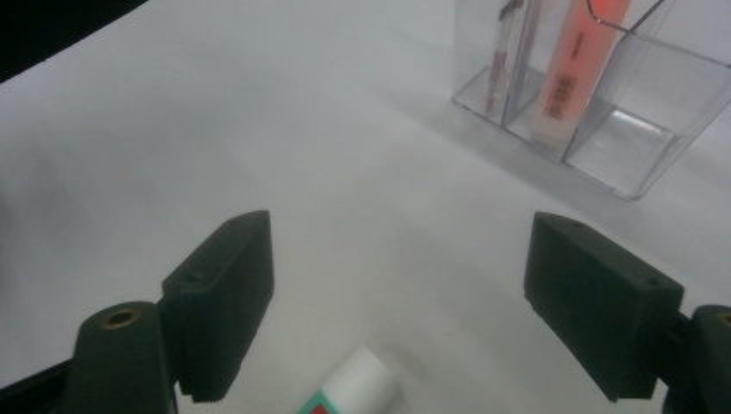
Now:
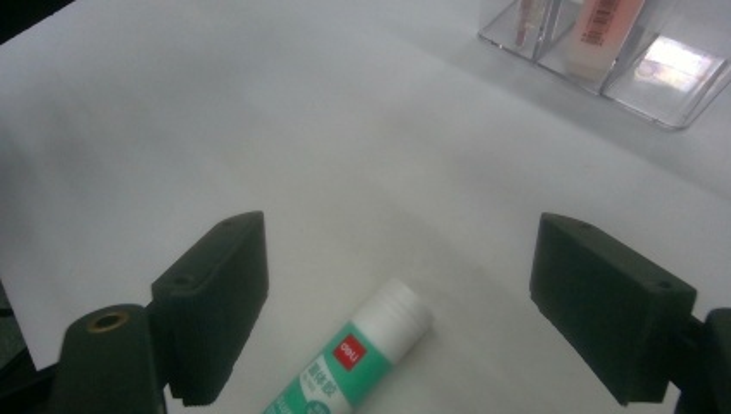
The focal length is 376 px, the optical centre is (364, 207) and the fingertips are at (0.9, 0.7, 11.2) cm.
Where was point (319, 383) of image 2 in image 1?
out of view
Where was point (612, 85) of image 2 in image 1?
[574, 153]
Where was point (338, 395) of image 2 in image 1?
out of view
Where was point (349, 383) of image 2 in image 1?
out of view
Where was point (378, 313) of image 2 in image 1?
[347, 382]
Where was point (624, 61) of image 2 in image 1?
[585, 130]
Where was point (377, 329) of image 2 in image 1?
[347, 399]
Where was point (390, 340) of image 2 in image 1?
[359, 411]
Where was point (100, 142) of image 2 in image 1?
[84, 192]
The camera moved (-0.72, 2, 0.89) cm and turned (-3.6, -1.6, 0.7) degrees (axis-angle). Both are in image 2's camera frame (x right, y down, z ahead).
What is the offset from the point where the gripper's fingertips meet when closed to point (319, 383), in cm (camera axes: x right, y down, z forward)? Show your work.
Same point in image 1: out of view, so can't triangulate
Estimated depth ≈ 13.8 cm
Right of the camera = (x - centre x) * depth / focal length = (319 - 364) * 13.8 / 376 = -1.7 cm
Down from the camera = (y - centre y) * depth / focal length = (383 - 207) * 13.8 / 376 = 6.5 cm
From the fingertips = (right, down, depth) - fingertips = (-1.7, 6.5, 13.8) - (0.9, 0.7, 11.2) = (-2.6, 5.8, 2.6) cm
Between the fingers? no
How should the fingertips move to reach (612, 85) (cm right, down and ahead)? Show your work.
Same point in image 1: (574, 153)
Lens distortion: small
With the camera's turn undone = (574, 153) rotated by (3.6, 1.6, -0.7) degrees = (590, 125)
Shift in y = 125 - 85 = 40 px
Pixels from centre = 125 - 207 = -82 px
Depth = (focal length * move down - pixels from centre * move ahead) / shift = (376 * 2 - (-82) * 0.89) / 40 = (752 - (-72.98)) / 40 = 824.98 / 40 = 20.6 cm
Right of the camera = (x - centre x) * depth / focal length = (612 - 364) * 20.6 / 376 = 13.6 cm
Down from the camera = (y - centre y) * depth / focal length = (85 - 207) * 20.6 / 376 = -6.7 cm
From the fingertips = (right, down, depth) - fingertips = (13.6, -6.7, 20.6) - (0.9, 0.7, 11.2) = (12.7, -7.4, 9.4) cm
Between the fingers? no
